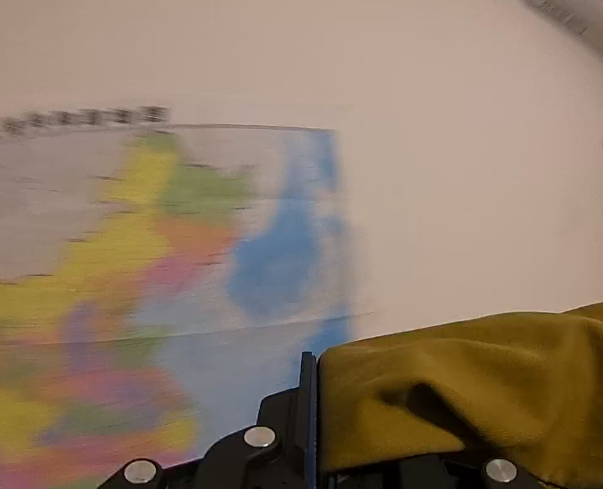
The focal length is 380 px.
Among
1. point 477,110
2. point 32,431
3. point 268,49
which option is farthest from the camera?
point 477,110

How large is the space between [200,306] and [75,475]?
306mm

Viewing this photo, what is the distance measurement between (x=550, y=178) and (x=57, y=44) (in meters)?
0.941

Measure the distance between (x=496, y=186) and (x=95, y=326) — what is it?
0.682m

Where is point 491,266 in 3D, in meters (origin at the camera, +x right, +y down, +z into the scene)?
(0.336, 0.036, 0.620)

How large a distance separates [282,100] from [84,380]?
446 mm

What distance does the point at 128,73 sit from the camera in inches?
16.96

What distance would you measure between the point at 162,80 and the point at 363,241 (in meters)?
0.353

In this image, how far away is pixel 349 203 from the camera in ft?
1.726

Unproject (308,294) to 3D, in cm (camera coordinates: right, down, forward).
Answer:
(1.0, 6.5, 50.1)

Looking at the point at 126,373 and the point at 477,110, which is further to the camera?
the point at 477,110

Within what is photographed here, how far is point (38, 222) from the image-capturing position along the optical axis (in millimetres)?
390

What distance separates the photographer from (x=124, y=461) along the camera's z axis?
408mm

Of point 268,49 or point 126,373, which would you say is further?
point 268,49

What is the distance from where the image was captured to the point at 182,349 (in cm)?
44.3

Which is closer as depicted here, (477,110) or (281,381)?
(281,381)

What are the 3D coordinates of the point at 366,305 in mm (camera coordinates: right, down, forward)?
(91, 86, 530)

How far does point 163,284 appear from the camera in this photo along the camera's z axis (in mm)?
440

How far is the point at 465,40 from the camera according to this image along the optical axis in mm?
637

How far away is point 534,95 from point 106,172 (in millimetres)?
859

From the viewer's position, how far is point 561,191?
723mm

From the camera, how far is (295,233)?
49.9 centimetres

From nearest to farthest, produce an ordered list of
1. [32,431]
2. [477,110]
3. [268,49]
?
[32,431], [268,49], [477,110]
